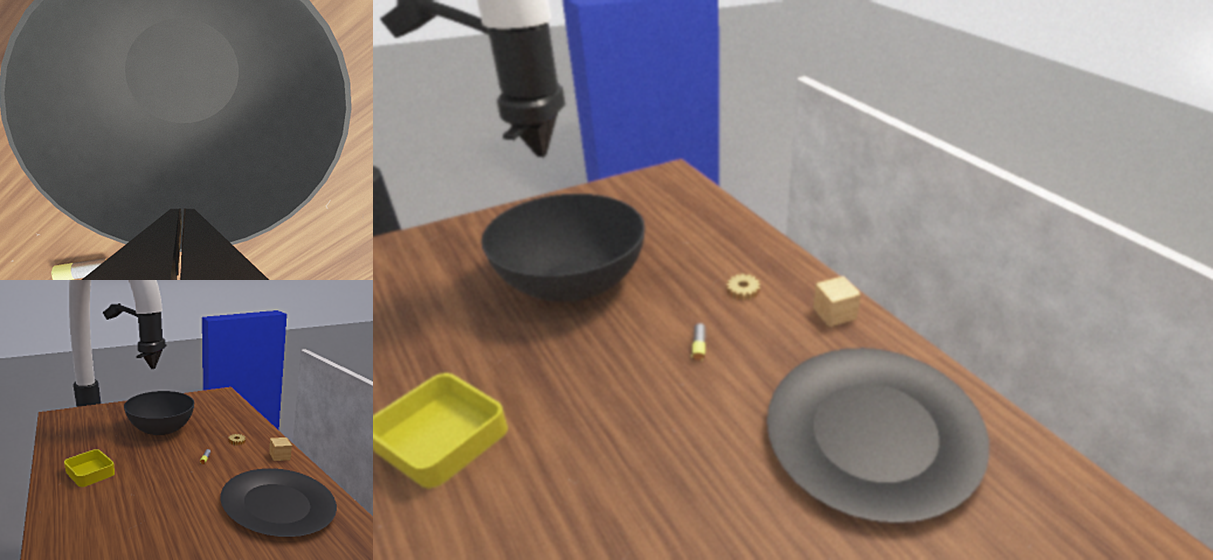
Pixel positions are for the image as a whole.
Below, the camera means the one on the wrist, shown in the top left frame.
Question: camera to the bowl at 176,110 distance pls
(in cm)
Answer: It's about 34.0 centimetres away.

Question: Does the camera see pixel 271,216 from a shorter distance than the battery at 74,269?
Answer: yes

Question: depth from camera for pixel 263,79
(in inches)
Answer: 12.5 inches, roughly.

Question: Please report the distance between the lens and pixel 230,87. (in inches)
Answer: Maybe 13.0 inches.

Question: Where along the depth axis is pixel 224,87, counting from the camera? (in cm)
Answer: The depth is 32.9 centimetres.

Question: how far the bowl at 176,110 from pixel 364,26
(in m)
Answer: I get 0.141 metres.

